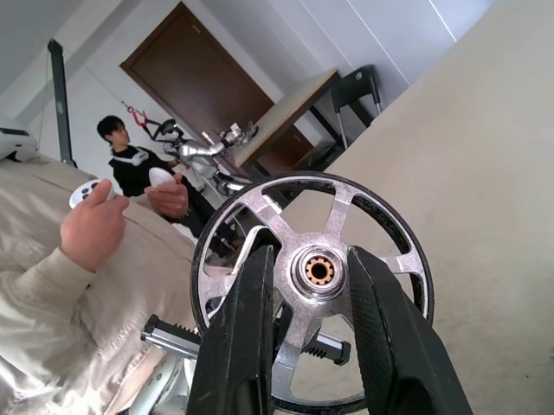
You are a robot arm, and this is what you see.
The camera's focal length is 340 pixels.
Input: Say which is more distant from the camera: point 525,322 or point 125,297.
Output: point 125,297
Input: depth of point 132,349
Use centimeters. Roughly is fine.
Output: approx. 56 cm
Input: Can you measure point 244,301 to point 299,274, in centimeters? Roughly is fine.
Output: approx. 3 cm
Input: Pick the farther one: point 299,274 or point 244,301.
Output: point 299,274
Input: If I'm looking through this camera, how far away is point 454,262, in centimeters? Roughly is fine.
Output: approx. 30 cm
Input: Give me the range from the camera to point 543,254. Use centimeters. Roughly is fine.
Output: approx. 24 cm
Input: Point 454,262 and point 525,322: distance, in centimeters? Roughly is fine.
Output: approx. 8 cm
